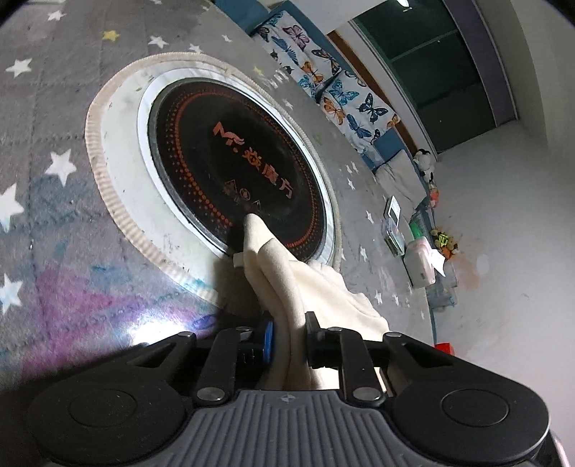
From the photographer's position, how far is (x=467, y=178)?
2434 mm

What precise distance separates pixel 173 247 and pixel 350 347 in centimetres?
11.9

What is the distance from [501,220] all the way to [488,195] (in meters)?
0.346

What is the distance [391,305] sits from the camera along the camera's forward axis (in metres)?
0.409

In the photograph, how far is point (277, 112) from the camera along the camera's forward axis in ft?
1.132

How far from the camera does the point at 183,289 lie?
0.149 meters

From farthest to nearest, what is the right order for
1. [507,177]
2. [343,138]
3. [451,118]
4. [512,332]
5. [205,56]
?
[451,118], [507,177], [512,332], [343,138], [205,56]

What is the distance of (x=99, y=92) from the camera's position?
0.132 metres

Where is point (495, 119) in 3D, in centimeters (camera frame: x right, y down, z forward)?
(254.7, -165.3, 226.1)

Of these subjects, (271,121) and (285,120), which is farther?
(285,120)

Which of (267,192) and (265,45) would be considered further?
(265,45)

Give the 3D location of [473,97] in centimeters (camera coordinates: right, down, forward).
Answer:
(212.7, -179.9, 215.3)

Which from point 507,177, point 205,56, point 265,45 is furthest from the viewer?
point 507,177

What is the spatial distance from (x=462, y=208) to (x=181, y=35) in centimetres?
286.9

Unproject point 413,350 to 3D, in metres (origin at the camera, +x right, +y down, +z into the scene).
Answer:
(0.045, 0.035, 0.085)

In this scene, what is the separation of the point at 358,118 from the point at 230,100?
1803 millimetres

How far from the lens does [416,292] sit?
581mm

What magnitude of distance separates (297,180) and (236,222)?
0.137 m

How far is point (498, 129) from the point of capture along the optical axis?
2313mm

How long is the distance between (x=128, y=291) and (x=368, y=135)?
2.094 meters

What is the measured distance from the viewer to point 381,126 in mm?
1832

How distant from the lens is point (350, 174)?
1.568ft

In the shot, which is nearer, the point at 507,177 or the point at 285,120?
the point at 285,120
